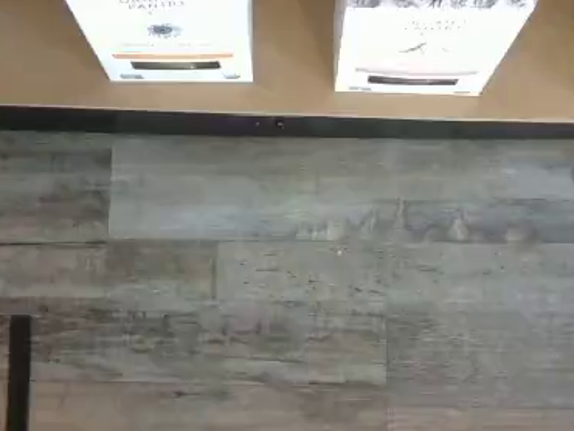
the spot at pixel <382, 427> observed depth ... 791 millimeters
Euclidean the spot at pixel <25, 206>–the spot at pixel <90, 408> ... 188 millimeters
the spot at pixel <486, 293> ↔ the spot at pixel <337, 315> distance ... 131 millimeters
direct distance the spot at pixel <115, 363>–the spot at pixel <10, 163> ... 205 millimeters
